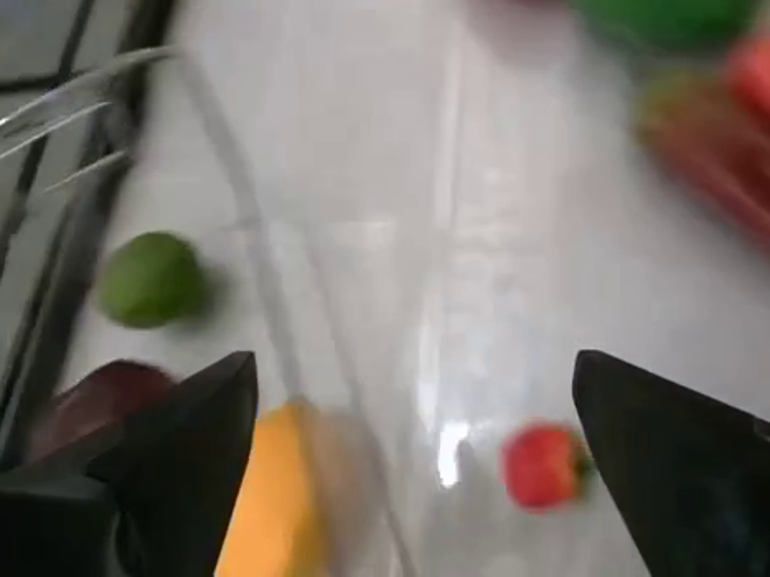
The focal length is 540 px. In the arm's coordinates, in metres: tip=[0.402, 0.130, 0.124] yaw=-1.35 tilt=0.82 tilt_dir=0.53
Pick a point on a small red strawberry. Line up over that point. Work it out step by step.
Small red strawberry: at (543, 467)
Spot straight below the gripper: (488, 450)
Gap right in the image ≈ 0.021 m
Gap up in the image ≈ -0.010 m
Image right, in the arm's axes = (cos(yaw), sin(yaw)) = (cos(-1.35), sin(-1.35)) = (0.219, -0.976)
Image up, in the arm's axes = (-sin(yaw), cos(yaw)) = (0.976, 0.219)
Move = gap right × image right + gap up × image up = 0.021 × (0.219, -0.976) + (-0.010) × (0.976, 0.219) = (-0.005, -0.023) m
Target = tip + move = (0.402, 0.130) + (-0.005, -0.023) = (0.397, 0.107) m
Length of the move = √((-0.005)² + (-0.023)²) = 0.024 m
Lined up to begin with (within 0.02 m)? 0.024 ≥ 0.02, so no
